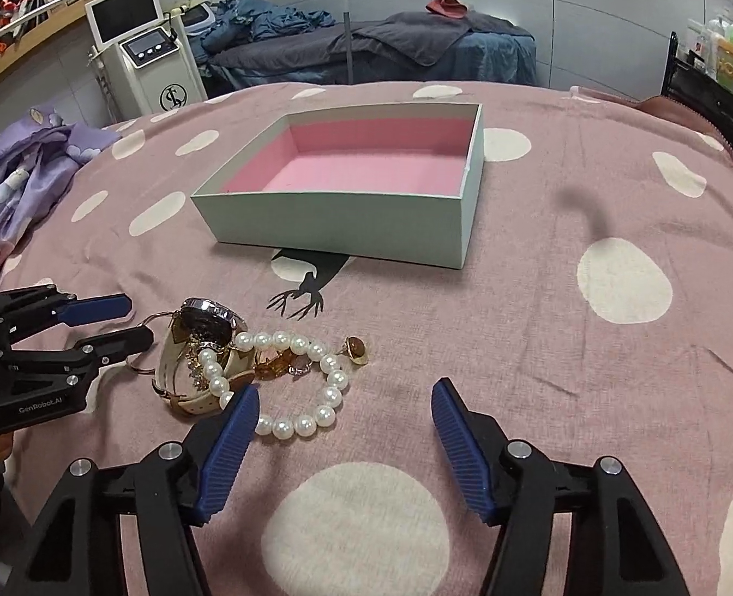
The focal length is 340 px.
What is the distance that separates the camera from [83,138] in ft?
1.476

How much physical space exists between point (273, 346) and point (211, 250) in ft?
0.440

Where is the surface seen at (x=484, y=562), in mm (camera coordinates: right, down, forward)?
(43, 91, 84)

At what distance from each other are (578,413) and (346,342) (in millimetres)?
115

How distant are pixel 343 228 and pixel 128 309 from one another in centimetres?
17.0

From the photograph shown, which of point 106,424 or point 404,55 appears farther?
point 404,55

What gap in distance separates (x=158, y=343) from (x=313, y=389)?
117mm

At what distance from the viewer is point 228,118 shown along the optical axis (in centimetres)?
45.2

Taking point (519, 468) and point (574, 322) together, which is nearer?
point (519, 468)

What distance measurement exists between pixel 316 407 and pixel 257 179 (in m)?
0.230

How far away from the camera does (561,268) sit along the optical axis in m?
0.172

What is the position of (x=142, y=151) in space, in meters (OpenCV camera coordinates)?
(-0.386, -0.257, 0.445)

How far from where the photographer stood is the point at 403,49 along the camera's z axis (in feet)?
2.278

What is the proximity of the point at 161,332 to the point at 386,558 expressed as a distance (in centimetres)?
19.2

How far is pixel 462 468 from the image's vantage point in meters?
0.084

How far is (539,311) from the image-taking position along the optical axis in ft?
0.519

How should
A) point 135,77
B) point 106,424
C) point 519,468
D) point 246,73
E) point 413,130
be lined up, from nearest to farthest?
point 519,468 < point 106,424 < point 413,130 < point 135,77 < point 246,73

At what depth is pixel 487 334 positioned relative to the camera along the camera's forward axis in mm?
157

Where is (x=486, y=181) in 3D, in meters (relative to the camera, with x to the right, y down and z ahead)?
(0.096, -0.092, 0.243)

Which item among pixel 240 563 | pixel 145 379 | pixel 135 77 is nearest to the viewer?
pixel 240 563

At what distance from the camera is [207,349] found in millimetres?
152

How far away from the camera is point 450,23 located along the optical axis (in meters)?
0.656

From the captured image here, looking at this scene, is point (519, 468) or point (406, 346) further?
point (406, 346)
